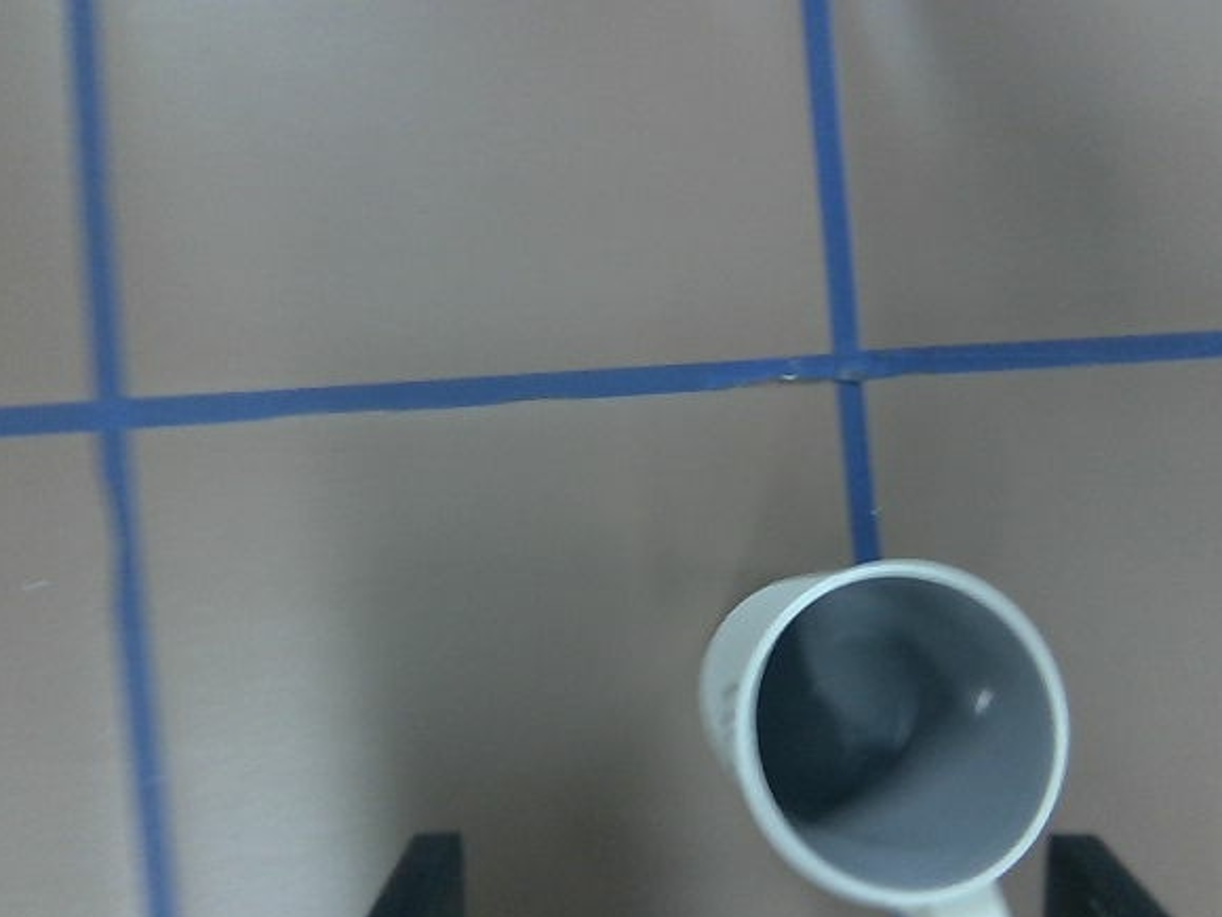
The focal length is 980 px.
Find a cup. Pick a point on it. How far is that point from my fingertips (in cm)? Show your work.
Where the fingertips would meet: pixel (747, 860), depth: about 16.0 cm
Cup: pixel (883, 705), depth: about 33.2 cm
Ahead = object depth - fingertip depth = 33.2 - 16.0 = 17.2 cm
Right of the fingertips: about 6.0 cm
Down from the fingertips: about 0.9 cm
Distance = sqrt(ahead^2 + right^2 + down^2) = sqrt(17.2^2 + 6.0^2 + 0.9^2) = 18.2 cm
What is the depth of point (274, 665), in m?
0.312
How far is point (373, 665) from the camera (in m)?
0.316
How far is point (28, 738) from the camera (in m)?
0.303
